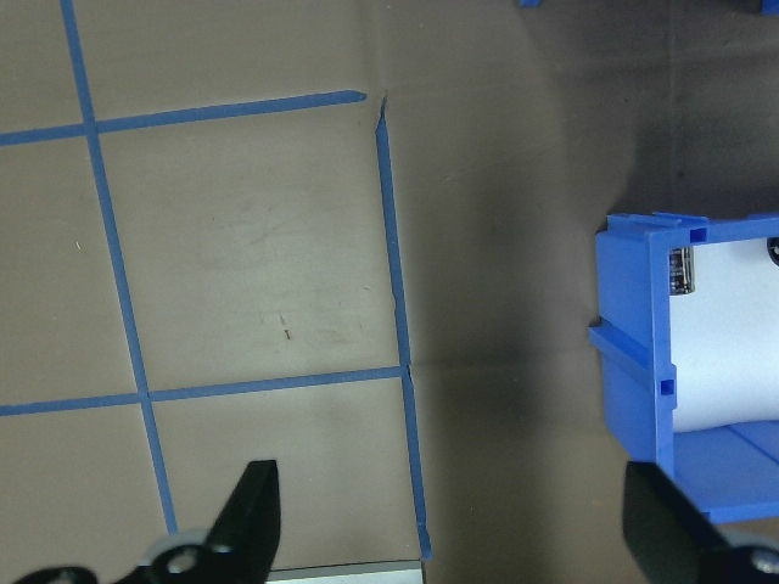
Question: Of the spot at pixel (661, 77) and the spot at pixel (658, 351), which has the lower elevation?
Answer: the spot at pixel (661, 77)

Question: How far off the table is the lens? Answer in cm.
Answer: 48.0 cm

